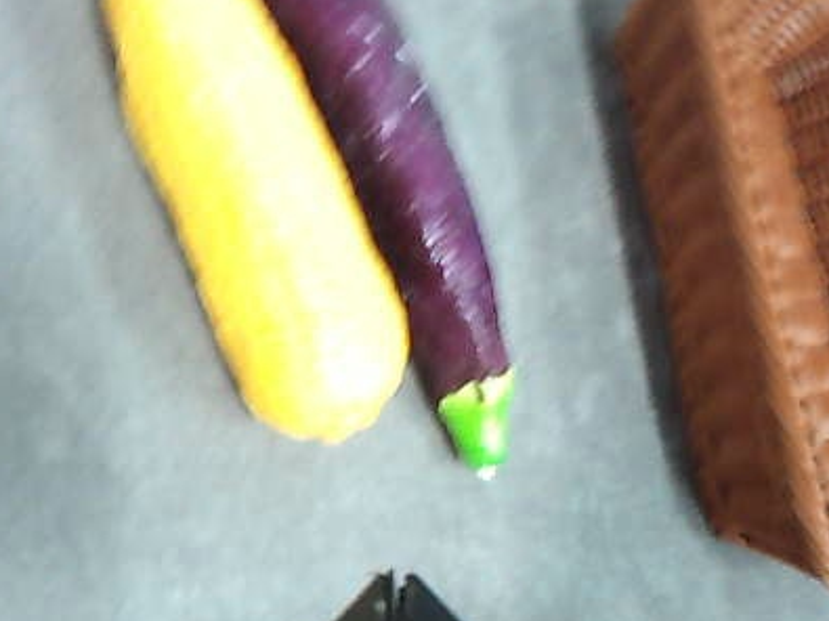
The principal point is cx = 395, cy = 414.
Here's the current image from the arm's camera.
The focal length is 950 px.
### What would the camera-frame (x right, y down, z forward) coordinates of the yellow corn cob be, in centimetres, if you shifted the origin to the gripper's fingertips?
(-2.2, -5.3, 9.8)

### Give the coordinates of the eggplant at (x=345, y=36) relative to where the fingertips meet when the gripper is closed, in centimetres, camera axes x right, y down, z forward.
(-1.4, -13.0, 12.7)

